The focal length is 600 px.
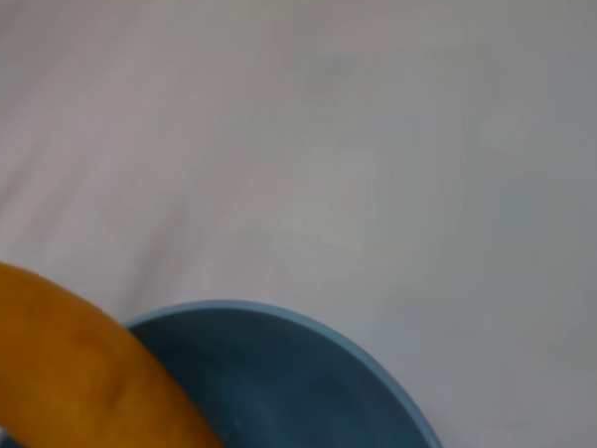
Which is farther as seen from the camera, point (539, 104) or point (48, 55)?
point (48, 55)

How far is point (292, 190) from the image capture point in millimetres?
309

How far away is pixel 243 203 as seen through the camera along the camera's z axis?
0.31 meters

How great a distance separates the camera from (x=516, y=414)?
23.7cm

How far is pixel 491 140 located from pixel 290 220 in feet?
0.35

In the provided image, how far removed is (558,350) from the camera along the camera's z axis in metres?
0.24

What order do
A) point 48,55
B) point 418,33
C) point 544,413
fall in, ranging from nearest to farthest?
point 544,413 → point 418,33 → point 48,55

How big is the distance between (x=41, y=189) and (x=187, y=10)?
14.6 centimetres

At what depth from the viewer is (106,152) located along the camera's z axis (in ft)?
1.14

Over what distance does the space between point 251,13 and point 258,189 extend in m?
0.13

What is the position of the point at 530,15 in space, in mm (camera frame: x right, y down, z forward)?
(125, -112, 327)

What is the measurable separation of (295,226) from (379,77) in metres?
0.10

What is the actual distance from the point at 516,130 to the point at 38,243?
0.26m

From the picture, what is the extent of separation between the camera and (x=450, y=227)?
0.918 ft

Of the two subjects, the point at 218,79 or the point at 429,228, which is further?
the point at 218,79

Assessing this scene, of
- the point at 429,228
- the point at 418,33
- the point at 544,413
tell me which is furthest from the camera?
the point at 418,33

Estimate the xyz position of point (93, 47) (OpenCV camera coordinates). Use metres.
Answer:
(-0.132, -0.114, 0.393)

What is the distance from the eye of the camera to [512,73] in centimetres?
31.3

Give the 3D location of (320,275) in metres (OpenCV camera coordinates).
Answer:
(0.010, 0.024, 0.284)

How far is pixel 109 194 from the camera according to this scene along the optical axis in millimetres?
335

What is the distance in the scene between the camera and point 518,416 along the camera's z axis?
0.776 ft

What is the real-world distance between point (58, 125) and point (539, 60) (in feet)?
0.91
